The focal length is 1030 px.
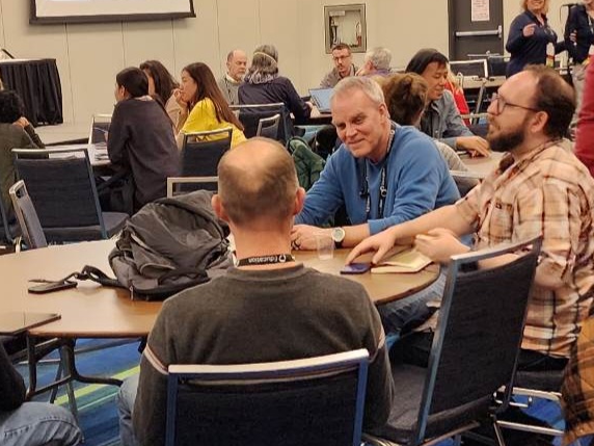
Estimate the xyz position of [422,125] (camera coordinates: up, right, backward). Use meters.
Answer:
(0.53, 0.68, -5.66)

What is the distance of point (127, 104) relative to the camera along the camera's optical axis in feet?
19.3

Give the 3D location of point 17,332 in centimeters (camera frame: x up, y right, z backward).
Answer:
(-27, -69, -253)

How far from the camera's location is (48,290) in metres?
2.97

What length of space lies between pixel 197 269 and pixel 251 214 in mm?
724

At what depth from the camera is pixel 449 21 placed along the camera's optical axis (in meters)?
15.4

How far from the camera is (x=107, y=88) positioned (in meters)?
13.4

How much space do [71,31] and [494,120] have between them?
1057cm

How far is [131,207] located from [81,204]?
26.8 inches

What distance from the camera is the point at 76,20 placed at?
12.8m

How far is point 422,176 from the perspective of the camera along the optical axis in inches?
139

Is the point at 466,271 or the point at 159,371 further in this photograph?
the point at 466,271

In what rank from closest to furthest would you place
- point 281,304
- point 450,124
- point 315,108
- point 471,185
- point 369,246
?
point 281,304, point 369,246, point 471,185, point 450,124, point 315,108

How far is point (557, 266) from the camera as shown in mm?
2886

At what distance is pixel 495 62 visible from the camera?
13409 mm

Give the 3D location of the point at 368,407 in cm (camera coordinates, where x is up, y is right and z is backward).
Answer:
(-39, 15, -221)

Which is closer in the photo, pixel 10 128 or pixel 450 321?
pixel 450 321

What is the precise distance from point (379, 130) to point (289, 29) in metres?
12.8

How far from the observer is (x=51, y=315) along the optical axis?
8.74 ft

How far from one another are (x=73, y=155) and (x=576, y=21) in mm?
6145

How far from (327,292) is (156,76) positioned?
5.05m

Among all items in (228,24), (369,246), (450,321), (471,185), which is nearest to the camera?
(450,321)

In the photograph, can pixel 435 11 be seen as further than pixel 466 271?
Yes
